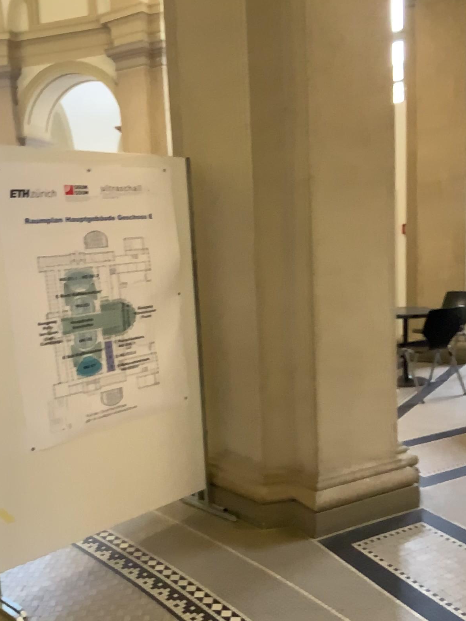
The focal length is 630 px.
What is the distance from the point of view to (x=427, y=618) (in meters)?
2.44

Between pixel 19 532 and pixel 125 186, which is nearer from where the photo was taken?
pixel 19 532

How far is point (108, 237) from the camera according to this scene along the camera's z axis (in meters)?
2.98

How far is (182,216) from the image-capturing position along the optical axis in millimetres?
3341

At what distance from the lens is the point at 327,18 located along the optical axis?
305 cm

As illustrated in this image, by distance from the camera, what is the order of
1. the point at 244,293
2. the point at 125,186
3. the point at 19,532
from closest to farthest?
the point at 19,532
the point at 125,186
the point at 244,293

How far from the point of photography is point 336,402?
3.26 metres

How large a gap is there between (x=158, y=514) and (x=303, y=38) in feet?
8.26

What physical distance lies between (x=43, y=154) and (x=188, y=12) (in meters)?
1.20

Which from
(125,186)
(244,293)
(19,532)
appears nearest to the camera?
(19,532)

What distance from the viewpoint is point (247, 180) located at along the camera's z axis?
317 centimetres

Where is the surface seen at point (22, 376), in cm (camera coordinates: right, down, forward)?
(-90, 28, 272)

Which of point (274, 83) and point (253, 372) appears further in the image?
point (253, 372)

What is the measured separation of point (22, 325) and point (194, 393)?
111cm

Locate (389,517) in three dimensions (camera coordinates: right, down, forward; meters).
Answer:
(0.82, 1.09, 3.30)

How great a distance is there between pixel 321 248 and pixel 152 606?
181cm

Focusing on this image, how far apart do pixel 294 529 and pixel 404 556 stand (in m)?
0.56

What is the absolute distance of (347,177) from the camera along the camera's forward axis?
317 cm

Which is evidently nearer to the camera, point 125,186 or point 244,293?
point 125,186

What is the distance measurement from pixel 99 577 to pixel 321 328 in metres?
1.58

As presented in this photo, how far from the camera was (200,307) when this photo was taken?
141 inches

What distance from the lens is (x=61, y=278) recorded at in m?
2.83

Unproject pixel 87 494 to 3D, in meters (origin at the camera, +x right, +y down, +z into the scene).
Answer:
(-0.69, 0.87, 3.00)
